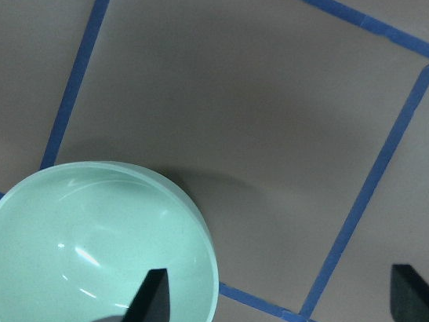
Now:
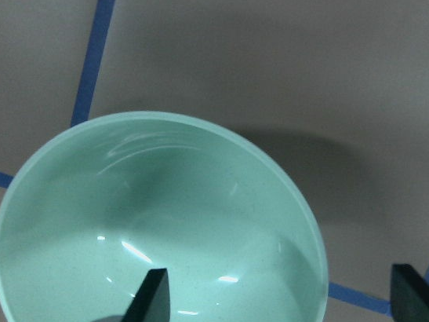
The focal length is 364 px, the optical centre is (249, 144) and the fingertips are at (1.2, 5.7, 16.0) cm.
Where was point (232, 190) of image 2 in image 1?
[165, 217]
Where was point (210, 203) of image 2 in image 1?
[149, 223]
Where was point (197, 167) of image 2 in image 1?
[140, 195]
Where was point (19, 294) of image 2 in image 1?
out of view
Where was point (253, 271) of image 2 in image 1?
[177, 278]
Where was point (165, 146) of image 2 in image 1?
[117, 180]
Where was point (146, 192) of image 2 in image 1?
[99, 211]
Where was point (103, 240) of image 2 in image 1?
[62, 247]
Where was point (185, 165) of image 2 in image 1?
[131, 193]
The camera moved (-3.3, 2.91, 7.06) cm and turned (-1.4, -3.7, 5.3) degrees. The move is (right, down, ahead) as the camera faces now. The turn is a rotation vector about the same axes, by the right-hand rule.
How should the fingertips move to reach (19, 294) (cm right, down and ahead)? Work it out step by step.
Same point in image 1: out of view, so can't triangulate
Depth by eye: about 17.2 cm
Right of the camera = (x - centre x) * depth / focal length = (19 - 249) * 17.2 / 364 = -10.9 cm
Down from the camera = (y - centre y) * depth / focal length = (294 - 144) * 17.2 / 364 = 7.1 cm
Offset = (right, down, depth) - fingertips = (-10.9, 7.1, 17.2) - (1.2, 5.7, 16.0) = (-12.1, 1.4, 1.2) cm
Between the fingers? no
